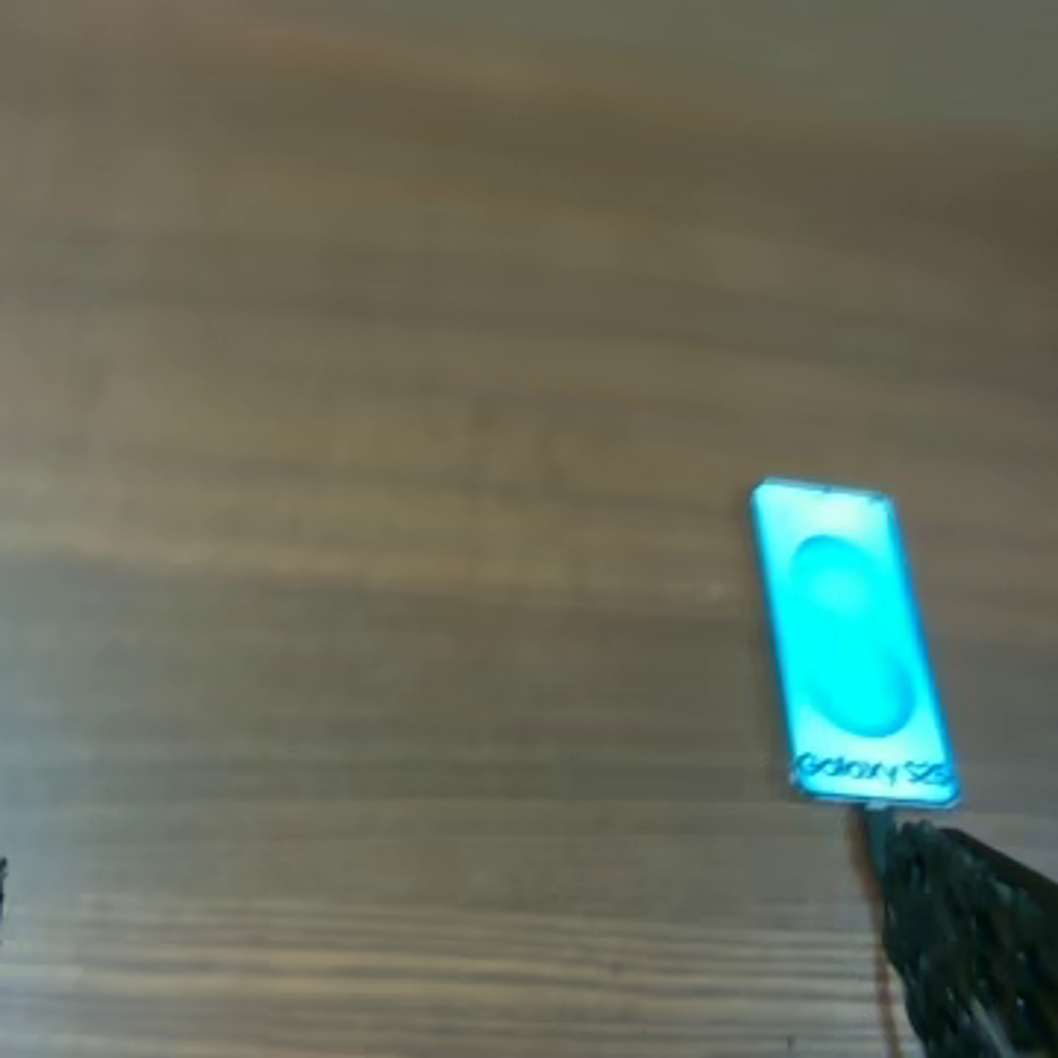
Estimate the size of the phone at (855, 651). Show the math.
Actual span ≈ 14.2 cm
Edges: (831, 486), (877, 800)
Span in pixels = √((877 - 831)² + (800 - 486)²) = 317 px
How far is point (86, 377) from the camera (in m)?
0.401
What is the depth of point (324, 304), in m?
0.447
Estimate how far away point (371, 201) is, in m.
0.488
